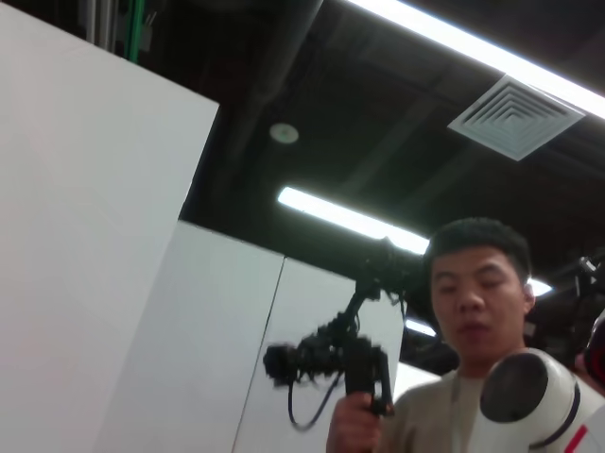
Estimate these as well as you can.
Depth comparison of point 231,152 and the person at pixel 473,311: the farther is point 231,152.
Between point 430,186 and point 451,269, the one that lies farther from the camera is point 430,186.
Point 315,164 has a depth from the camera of 4.05 m.
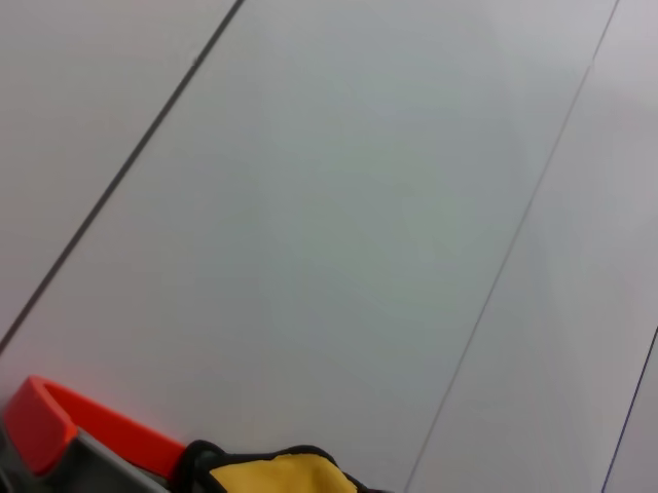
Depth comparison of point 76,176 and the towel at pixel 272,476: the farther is the towel at pixel 272,476.
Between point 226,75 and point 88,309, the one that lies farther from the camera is point 226,75.
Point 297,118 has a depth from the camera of 0.51 m.
